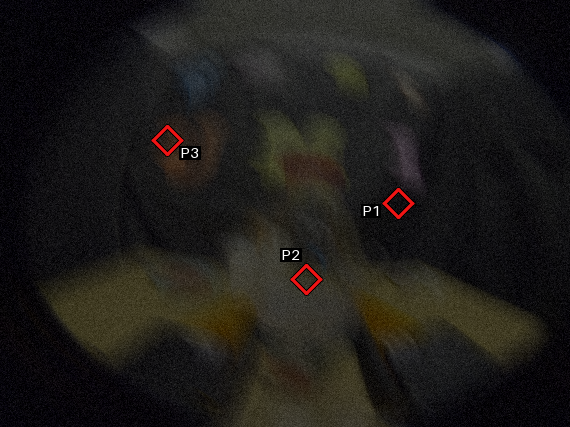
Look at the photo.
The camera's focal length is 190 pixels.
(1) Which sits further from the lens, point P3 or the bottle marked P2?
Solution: point P3
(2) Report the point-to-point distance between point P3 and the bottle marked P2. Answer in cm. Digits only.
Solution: 94.1
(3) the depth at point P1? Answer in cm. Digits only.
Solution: 69.8
